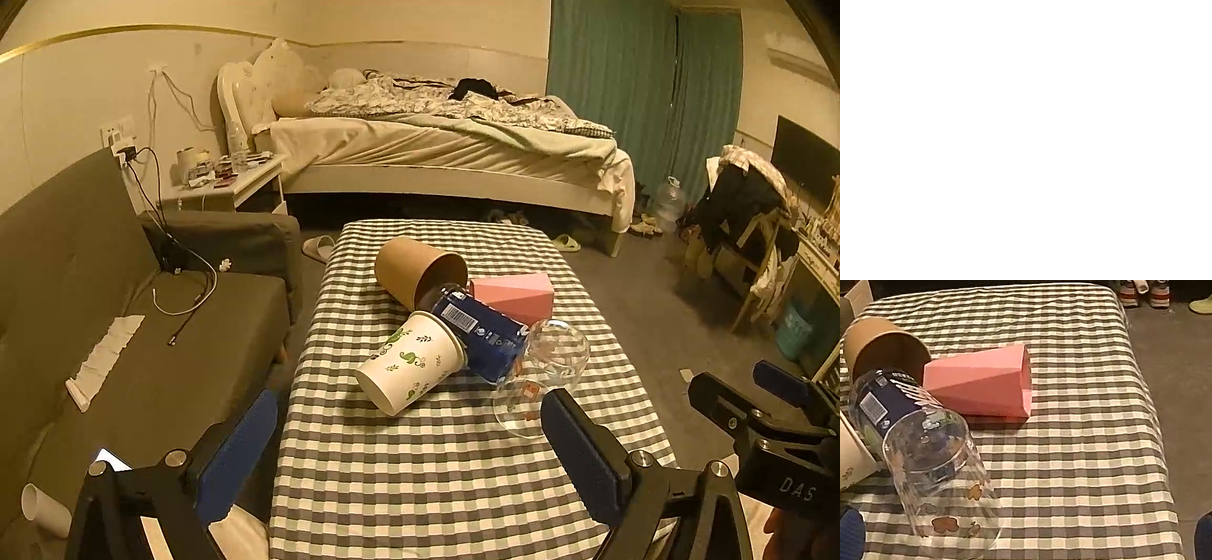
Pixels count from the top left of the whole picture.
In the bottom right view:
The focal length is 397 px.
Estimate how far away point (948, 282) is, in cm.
175.8
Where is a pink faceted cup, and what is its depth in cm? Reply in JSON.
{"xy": [981, 385], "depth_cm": 34.6}
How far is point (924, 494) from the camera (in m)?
0.24
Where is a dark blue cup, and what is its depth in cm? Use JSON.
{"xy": [888, 401], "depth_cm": 30.9}
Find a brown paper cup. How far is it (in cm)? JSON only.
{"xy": [878, 350], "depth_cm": 36.3}
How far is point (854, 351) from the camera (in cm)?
35.2
